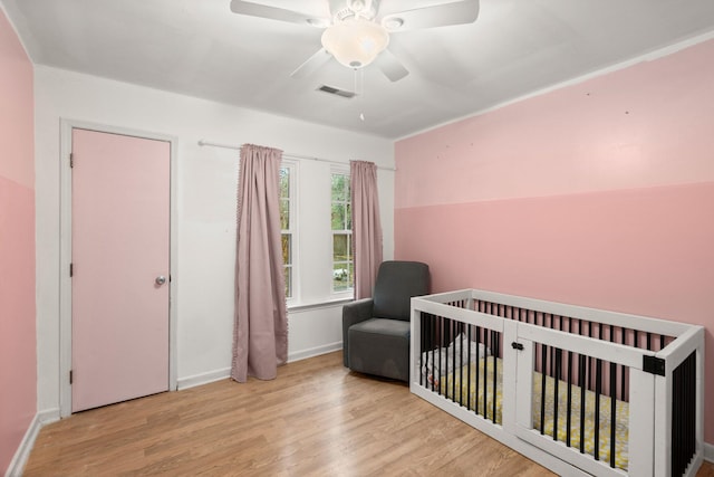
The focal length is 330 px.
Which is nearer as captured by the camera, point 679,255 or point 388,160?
point 679,255

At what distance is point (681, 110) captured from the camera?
2.05 m

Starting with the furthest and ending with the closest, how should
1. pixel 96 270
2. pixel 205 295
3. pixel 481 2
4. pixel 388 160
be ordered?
pixel 388 160
pixel 205 295
pixel 96 270
pixel 481 2

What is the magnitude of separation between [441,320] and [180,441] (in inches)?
78.6

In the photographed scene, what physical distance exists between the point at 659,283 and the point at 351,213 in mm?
2653

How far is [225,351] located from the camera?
303 centimetres

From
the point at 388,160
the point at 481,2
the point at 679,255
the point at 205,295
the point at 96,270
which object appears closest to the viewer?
the point at 481,2

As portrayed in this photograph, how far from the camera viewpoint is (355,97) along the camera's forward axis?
2881 millimetres

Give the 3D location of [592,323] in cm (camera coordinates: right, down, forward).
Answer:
(174, 62, 243)

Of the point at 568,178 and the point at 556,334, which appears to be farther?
the point at 568,178

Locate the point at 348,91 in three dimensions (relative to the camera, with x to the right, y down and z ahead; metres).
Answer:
(-0.07, -1.22, 2.74)

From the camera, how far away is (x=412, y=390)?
9.03 ft

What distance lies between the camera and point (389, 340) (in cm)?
288

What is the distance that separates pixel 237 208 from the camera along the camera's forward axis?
121 inches

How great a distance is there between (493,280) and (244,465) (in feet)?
7.95

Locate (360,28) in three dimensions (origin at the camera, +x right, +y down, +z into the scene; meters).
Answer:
(0.02, -0.89, 1.41)

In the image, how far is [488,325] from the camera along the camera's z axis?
7.36 feet

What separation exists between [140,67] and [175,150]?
0.64m

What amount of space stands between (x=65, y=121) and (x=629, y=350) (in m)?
3.75

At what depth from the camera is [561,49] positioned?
2123 mm

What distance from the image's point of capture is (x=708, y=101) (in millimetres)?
1960

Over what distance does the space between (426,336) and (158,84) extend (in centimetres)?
300

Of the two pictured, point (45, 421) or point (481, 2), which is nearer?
point (481, 2)
